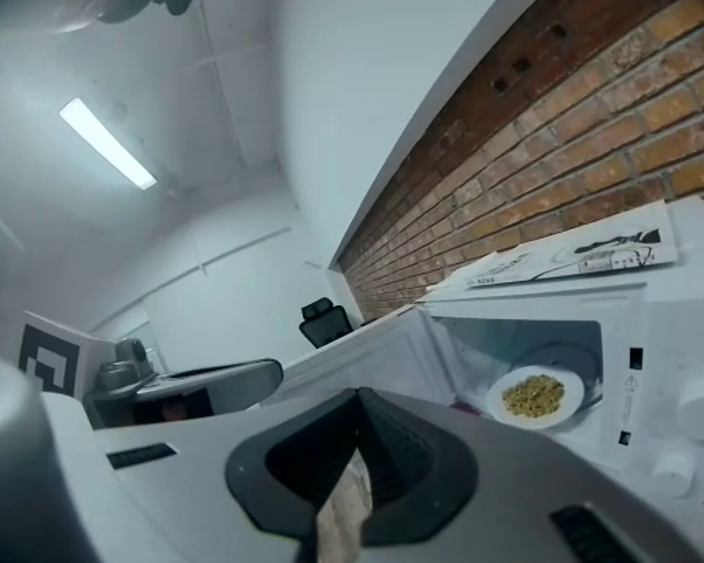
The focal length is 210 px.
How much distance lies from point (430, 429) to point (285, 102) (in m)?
2.04

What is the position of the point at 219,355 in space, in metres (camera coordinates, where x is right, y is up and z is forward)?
(-1.656, -0.911, 2.269)

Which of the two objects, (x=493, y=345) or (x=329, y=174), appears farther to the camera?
(x=329, y=174)

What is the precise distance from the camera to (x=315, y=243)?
2.62 metres

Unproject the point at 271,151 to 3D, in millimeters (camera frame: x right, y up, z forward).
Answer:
(-1091, 1755, 2462)

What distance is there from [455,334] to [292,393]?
1.111 feet

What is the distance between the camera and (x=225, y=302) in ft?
7.77

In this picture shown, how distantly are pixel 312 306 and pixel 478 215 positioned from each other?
1.85 meters

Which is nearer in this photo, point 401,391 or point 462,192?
point 401,391

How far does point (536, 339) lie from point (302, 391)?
1.686ft

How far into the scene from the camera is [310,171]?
1520 mm

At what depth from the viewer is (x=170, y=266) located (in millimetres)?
2246

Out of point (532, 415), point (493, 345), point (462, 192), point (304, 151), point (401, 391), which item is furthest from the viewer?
point (304, 151)

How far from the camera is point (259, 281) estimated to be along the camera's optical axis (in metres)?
2.49

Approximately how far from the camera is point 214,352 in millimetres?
2259

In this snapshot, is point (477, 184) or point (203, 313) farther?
point (203, 313)

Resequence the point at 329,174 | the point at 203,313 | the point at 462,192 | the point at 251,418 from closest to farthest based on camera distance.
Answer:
the point at 251,418 → the point at 462,192 → the point at 329,174 → the point at 203,313

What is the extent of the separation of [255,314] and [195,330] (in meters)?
0.83

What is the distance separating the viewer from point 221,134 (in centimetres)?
188.7

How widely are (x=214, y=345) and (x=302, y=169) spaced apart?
227.0 centimetres

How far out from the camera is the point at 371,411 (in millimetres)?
80

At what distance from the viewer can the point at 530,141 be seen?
1.057ft

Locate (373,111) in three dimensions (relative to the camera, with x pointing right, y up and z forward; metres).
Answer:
(0.064, 0.561, 0.573)
